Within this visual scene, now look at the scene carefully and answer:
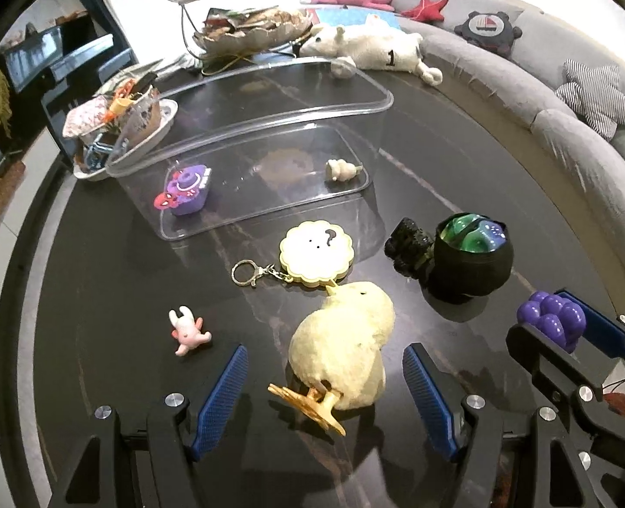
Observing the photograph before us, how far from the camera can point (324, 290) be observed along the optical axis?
7.83 inches

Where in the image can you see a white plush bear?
(371, 47)

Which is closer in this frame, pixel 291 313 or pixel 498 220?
pixel 291 313

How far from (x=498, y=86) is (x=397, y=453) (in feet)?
3.530

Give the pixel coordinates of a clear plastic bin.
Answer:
[254, 166]

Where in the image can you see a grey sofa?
[584,149]

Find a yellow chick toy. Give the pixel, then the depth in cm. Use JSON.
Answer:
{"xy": [345, 344], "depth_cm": 12.5}

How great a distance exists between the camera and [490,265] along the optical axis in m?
0.146

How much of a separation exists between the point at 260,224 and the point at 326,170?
2.94 inches

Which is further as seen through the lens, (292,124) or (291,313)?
(291,313)

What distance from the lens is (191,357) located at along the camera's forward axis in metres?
0.172

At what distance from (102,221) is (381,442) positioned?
370mm

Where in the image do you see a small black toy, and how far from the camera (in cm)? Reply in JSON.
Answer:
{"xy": [408, 244], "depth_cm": 19.6}

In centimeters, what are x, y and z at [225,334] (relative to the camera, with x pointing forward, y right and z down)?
(18.2, -6.4, 5.8)

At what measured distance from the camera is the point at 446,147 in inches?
11.97

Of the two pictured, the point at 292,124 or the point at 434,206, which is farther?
the point at 434,206

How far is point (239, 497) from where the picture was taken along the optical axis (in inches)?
4.60

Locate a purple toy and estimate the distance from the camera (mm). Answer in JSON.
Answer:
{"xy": [187, 190], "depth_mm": 189}

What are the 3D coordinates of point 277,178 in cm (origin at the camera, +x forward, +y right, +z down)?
(21.0, -2.8, -6.2)

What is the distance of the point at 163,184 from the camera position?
0.574 feet

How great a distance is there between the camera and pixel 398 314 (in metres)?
0.186

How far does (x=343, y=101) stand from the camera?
0.898 ft

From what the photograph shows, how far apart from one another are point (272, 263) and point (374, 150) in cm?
13.0
